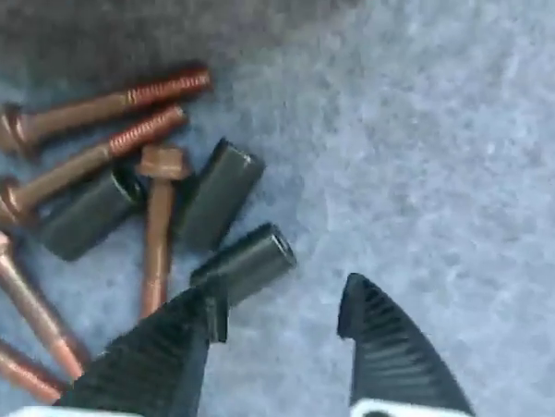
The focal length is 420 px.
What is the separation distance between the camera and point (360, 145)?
14.9 centimetres

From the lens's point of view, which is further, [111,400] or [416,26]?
[416,26]

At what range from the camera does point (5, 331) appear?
0.560 ft

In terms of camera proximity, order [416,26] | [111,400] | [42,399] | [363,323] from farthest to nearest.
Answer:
[42,399]
[416,26]
[363,323]
[111,400]

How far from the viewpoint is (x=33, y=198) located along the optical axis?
148mm

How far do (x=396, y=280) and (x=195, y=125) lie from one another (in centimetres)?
9.4

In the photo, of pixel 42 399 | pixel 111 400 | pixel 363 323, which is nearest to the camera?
pixel 111 400

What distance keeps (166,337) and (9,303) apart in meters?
0.113

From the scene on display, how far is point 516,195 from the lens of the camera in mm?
146

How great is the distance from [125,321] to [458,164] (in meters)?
0.141

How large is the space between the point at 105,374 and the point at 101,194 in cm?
7.5

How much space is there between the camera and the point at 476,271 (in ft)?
0.496

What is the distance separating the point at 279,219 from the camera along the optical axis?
15.6 centimetres

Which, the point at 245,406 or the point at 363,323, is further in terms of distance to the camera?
the point at 245,406

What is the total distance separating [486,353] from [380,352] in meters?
0.085

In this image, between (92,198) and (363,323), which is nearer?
(363,323)

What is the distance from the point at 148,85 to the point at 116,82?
0.069ft

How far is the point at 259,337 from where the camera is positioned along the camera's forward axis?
16.4cm

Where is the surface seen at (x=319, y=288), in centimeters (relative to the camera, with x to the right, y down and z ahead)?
(1.6, 3.0, 15.8)

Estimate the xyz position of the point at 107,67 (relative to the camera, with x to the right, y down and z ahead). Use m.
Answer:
(-0.062, -0.052, 0.155)

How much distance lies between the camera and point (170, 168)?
5.57 inches

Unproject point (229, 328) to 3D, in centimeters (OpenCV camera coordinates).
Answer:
(-1.9, 4.8, 16.5)

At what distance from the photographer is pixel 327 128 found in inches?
5.87
